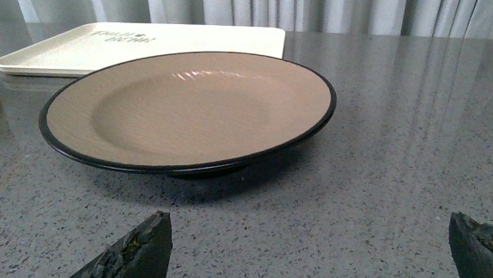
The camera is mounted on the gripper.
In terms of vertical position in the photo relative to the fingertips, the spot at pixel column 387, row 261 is further down.
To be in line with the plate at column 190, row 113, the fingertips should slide 8.7 centimeters left.
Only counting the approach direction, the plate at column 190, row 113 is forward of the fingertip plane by 21.0 centimeters.
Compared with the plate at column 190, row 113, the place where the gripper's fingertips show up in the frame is lower.
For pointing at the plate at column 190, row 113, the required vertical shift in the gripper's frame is down.
